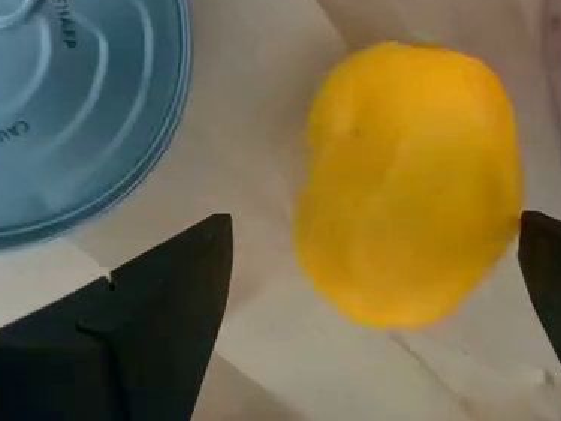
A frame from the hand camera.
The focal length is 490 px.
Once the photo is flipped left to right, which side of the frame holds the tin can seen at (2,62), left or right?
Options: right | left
right
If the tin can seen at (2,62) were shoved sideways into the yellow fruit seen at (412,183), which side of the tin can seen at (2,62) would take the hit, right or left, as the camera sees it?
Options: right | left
right
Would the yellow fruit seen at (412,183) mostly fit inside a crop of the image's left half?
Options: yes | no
no
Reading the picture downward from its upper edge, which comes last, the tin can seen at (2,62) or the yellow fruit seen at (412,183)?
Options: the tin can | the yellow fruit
the yellow fruit
